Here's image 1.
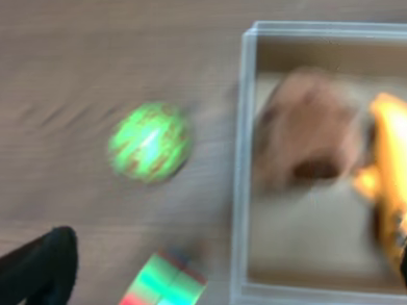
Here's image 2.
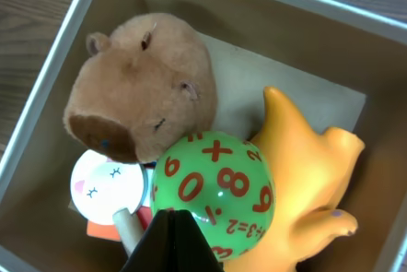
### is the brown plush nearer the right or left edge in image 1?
right

